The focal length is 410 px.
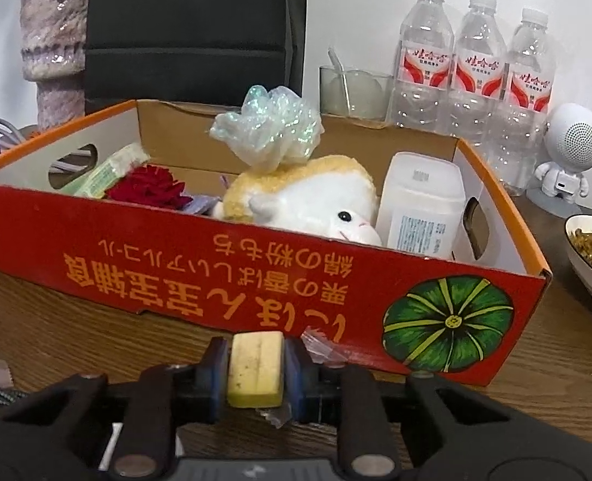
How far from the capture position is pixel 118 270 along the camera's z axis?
192 millimetres

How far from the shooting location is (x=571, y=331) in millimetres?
229

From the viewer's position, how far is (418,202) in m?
0.192

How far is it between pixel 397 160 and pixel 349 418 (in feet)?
0.579

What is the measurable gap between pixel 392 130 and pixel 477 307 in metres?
0.228

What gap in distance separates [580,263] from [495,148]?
0.213m

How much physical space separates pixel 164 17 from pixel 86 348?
36.5cm

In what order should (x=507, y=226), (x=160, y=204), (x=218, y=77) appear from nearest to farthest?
(x=507, y=226), (x=160, y=204), (x=218, y=77)

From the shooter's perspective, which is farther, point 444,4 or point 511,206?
point 444,4

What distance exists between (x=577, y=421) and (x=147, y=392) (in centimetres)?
21.4

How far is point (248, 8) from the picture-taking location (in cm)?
35.9

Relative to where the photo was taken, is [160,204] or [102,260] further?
[160,204]

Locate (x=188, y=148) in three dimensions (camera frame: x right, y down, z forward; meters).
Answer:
(-0.109, -0.094, 0.397)

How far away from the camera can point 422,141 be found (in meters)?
0.350

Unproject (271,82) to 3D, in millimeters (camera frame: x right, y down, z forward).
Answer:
(-22, -160, 388)

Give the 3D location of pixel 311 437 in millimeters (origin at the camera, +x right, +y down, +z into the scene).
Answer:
(8, 83, 157)

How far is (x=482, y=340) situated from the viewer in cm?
16.9

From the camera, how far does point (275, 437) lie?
15.5 centimetres

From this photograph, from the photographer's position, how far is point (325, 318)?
180 millimetres

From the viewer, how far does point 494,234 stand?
225mm

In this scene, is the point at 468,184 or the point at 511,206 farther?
the point at 468,184

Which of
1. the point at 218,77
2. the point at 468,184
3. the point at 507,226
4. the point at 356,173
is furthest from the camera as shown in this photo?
the point at 218,77

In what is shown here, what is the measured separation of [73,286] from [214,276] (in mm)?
97
